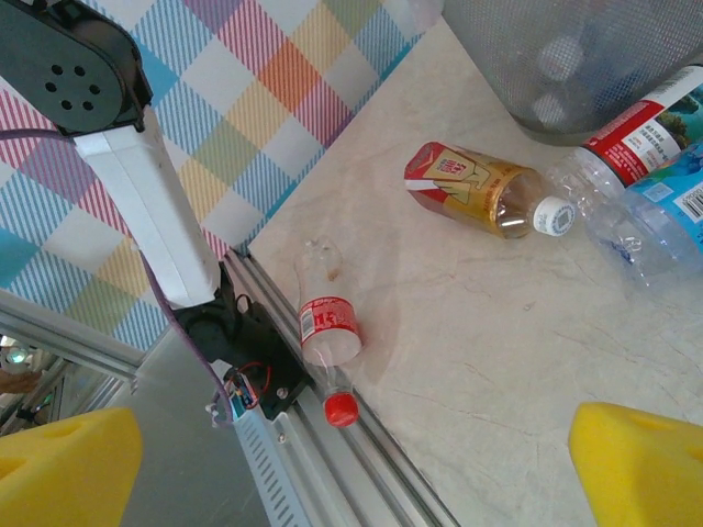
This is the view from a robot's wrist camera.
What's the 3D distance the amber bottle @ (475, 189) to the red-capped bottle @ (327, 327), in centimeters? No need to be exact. I'd say 19cm.
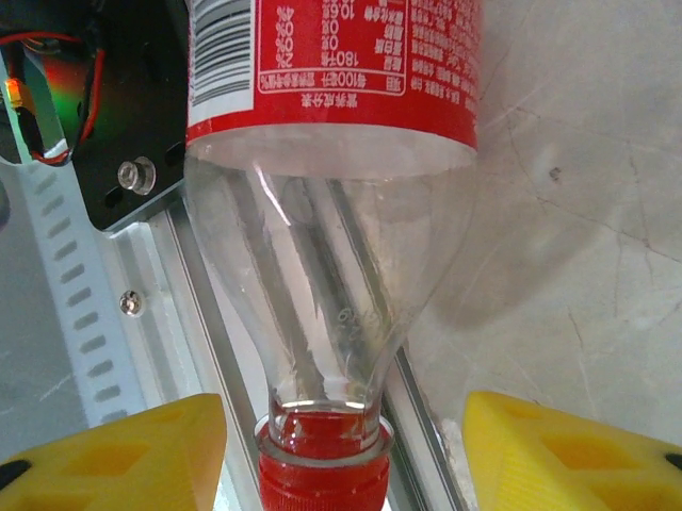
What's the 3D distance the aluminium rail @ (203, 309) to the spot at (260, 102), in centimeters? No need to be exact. I'd say 11cm.
